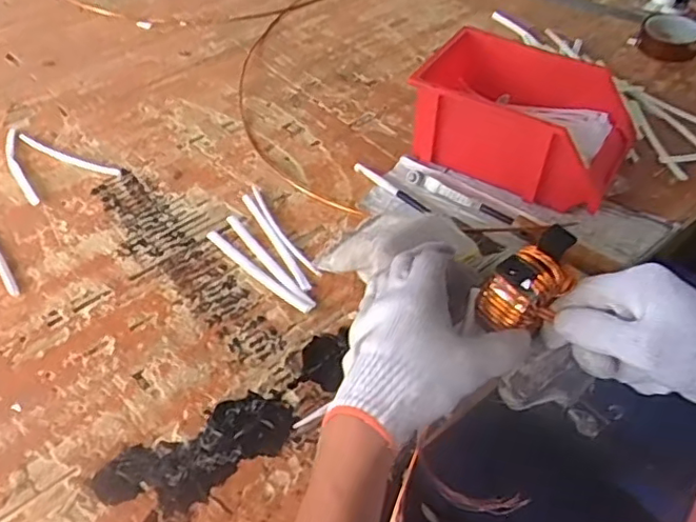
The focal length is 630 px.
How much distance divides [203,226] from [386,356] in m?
0.39

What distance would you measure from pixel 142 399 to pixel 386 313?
0.28 meters

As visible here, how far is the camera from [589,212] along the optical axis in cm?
70.4

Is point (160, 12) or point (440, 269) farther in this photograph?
point (160, 12)

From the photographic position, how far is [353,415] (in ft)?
1.29

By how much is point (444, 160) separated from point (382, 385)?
16.79 inches

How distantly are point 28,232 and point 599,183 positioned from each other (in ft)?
2.10

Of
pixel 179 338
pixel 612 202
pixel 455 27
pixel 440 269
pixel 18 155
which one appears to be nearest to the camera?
pixel 440 269

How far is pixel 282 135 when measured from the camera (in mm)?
838

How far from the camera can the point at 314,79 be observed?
3.046ft

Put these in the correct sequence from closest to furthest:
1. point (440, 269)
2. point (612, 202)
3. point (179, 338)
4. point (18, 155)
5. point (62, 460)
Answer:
point (440, 269) < point (62, 460) < point (179, 338) < point (612, 202) < point (18, 155)

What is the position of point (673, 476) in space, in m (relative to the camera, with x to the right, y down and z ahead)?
(0.368, 0.244, 0.717)

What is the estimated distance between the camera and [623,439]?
0.72 metres

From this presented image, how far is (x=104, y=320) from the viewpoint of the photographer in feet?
2.12

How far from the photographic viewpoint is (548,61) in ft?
2.48

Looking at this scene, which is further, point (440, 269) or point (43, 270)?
point (43, 270)

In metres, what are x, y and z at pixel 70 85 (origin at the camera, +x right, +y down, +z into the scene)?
(-0.412, -0.260, 0.940)

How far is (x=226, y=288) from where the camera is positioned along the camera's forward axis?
26.43 inches

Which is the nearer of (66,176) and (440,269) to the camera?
(440,269)

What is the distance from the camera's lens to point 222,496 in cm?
52.5

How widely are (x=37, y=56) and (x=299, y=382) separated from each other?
73.2cm

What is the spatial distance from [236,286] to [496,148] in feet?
1.07

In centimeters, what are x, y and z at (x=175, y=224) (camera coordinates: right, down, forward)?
(-20.0, -4.2, 73.6)
